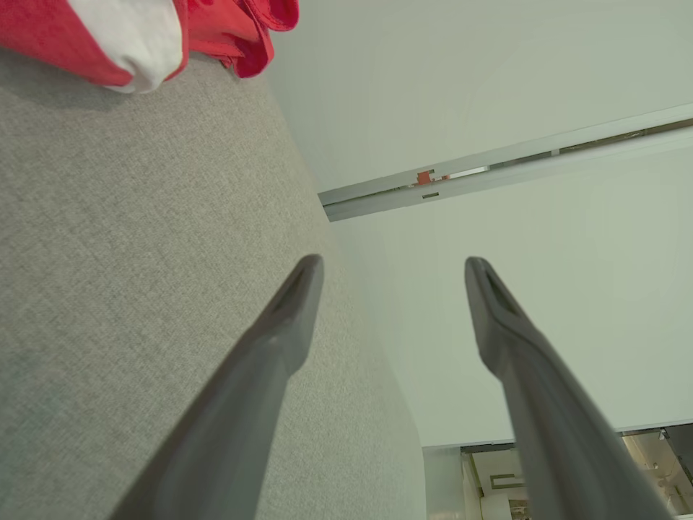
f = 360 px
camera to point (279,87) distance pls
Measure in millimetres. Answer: Roughly 657 millimetres
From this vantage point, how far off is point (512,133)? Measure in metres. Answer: Roughly 0.625 metres
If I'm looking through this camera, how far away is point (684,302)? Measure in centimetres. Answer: Roughly 75.2 centimetres
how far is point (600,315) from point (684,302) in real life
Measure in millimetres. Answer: Roughly 195 millimetres
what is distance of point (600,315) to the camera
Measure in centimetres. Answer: Roughly 81.3 centimetres
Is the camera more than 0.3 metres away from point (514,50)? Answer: Yes
